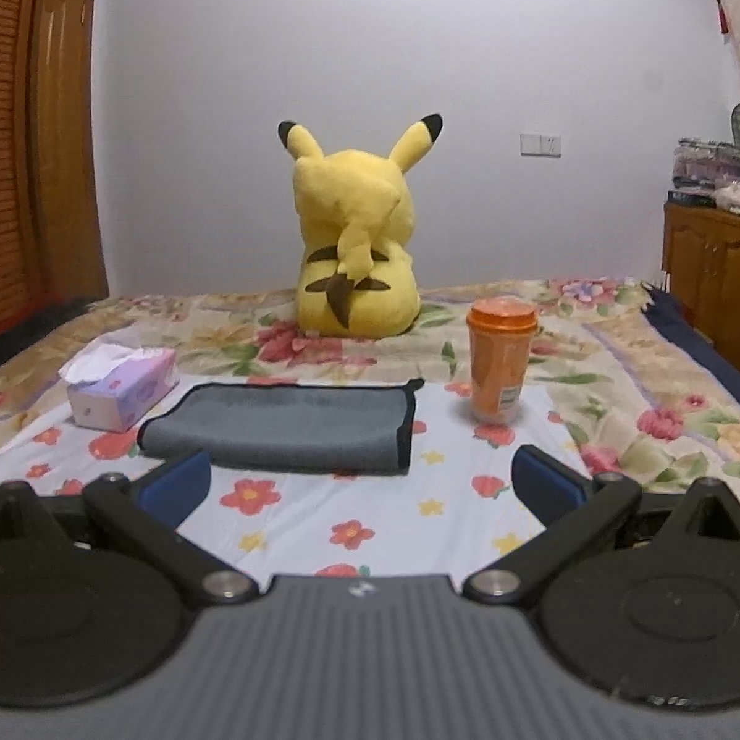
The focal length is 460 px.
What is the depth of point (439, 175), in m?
1.70
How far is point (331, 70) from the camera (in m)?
1.58
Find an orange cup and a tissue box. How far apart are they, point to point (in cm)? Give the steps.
Orange cup: at (503, 325), depth ~ 47.1 cm
Tissue box: at (112, 404), depth ~ 49.2 cm
Offset across the image ~ 46.2 cm
Depth offset = 49.2 - 47.1 = 2.1 cm
Distance = sqrt(offset across the image**2 + depth offset**2) = sqrt(46.2**2 + 2.1**2) = 46.2 cm
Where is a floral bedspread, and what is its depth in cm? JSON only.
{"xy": [637, 406], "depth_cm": 55.5}
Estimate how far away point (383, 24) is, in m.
1.49
